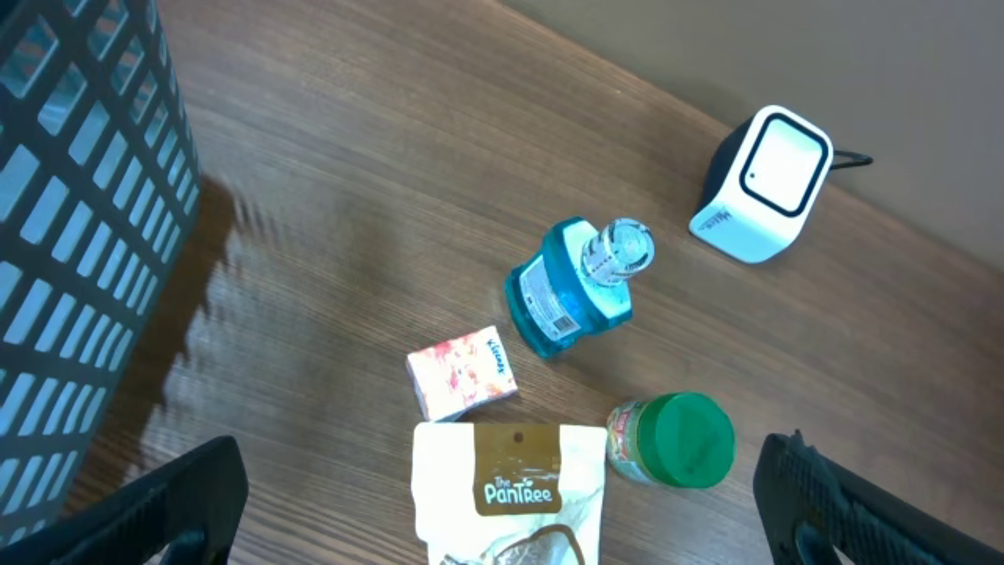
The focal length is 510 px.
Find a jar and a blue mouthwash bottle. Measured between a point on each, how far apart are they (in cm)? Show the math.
Jar: at (670, 440), depth ~ 35.1 cm
Blue mouthwash bottle: at (567, 289), depth ~ 32.2 cm
Gap across the image ~ 12.9 cm
Depth gap = 35.1 - 32.2 = 2.9 cm
Straight-line distance = sqrt(gap across the image**2 + depth gap**2) = sqrt(12.9**2 + 2.9**2) = 13.2 cm
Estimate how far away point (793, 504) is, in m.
0.08
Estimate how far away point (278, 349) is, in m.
0.38
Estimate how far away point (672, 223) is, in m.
0.51
